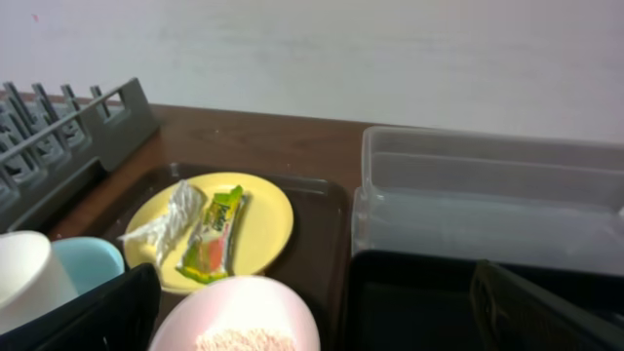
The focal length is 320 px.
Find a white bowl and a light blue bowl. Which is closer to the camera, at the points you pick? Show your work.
White bowl: at (244, 302), depth ≈ 27.2 cm
Light blue bowl: at (90, 257), depth ≈ 30.5 cm
Depths: 27.2 < 30.5
Closer to the camera: white bowl
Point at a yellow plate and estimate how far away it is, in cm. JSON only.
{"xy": [265, 225], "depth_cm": 37.8}
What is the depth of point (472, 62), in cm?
51.9
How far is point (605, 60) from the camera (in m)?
0.480
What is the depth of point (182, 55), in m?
0.607
